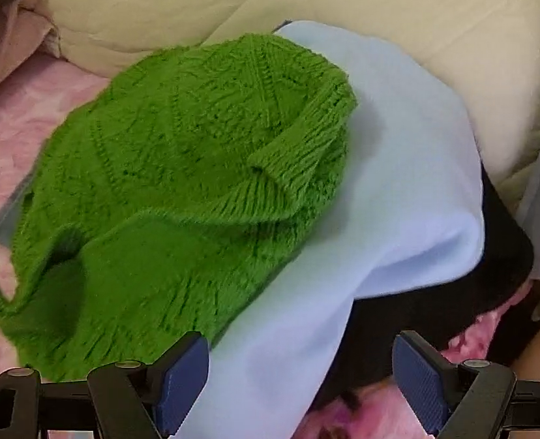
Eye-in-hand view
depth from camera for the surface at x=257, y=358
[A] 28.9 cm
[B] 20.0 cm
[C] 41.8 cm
[A]
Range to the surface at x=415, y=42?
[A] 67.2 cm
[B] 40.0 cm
[B]
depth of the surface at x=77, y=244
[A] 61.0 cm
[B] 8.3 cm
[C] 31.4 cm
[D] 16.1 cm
[C]
